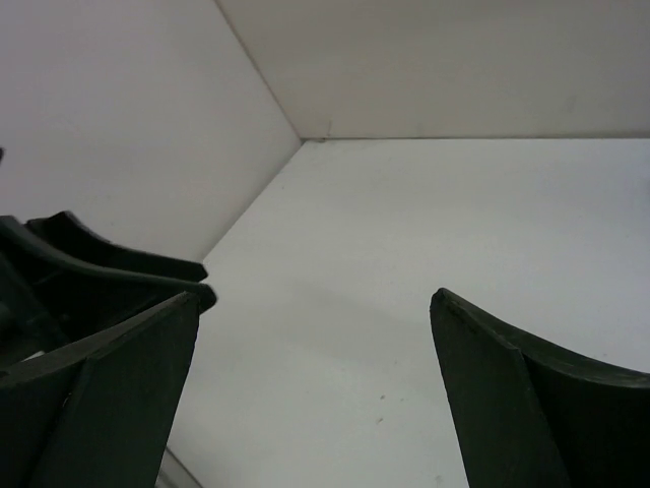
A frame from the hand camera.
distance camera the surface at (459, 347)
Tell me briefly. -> Estimated at 4.6 inches.
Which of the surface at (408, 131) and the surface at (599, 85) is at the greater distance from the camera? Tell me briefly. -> The surface at (408, 131) is further.
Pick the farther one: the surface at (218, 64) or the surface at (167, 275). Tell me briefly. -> That's the surface at (218, 64).
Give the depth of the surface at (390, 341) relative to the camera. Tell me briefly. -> It's about 20.8 inches away.
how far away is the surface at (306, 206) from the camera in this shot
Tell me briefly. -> It's roughly 32.3 inches from the lens.
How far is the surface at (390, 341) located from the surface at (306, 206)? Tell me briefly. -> Somewhere around 14.9 inches.
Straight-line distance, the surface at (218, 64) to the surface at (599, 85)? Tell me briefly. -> Approximately 27.1 inches.
